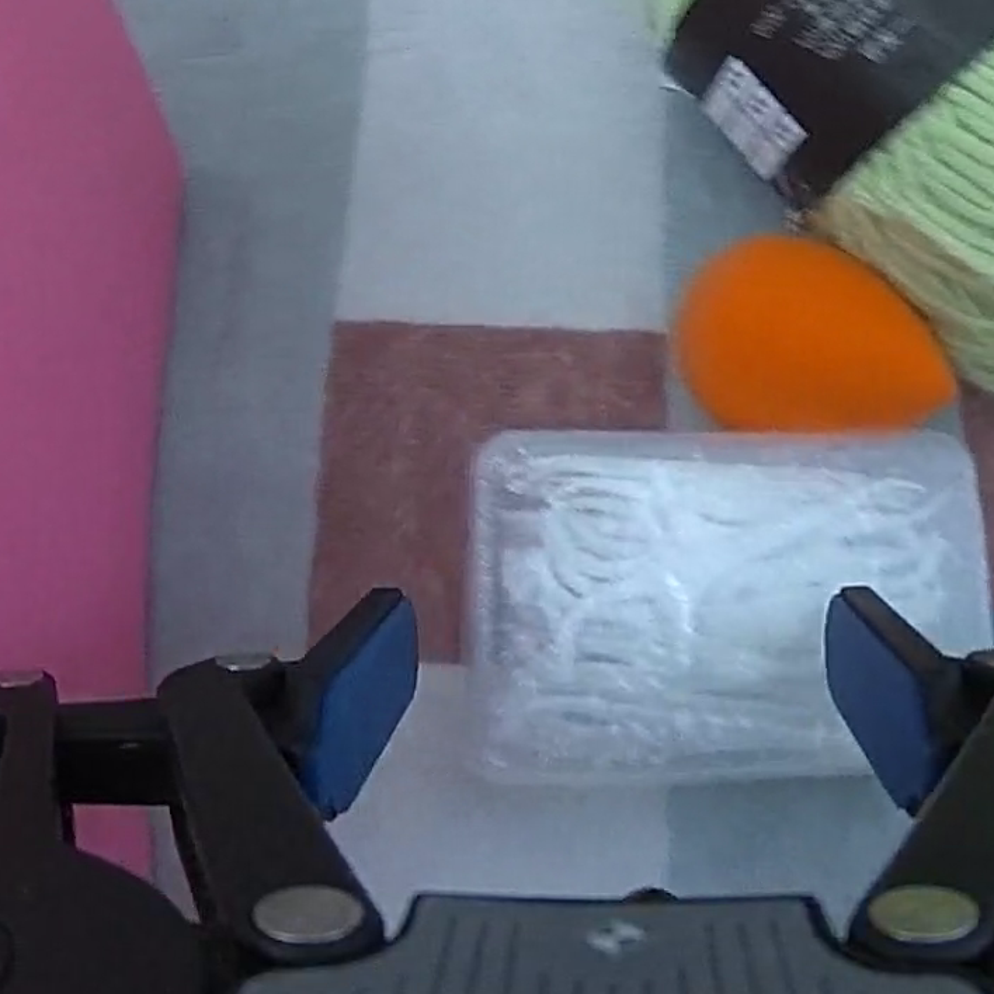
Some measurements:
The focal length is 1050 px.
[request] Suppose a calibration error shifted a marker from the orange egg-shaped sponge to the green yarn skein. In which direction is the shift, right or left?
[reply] right
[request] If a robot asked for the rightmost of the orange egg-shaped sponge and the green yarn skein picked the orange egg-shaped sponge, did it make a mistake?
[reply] yes
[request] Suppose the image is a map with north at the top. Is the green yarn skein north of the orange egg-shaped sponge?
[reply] yes
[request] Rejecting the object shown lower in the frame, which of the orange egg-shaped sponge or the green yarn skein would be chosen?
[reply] the green yarn skein
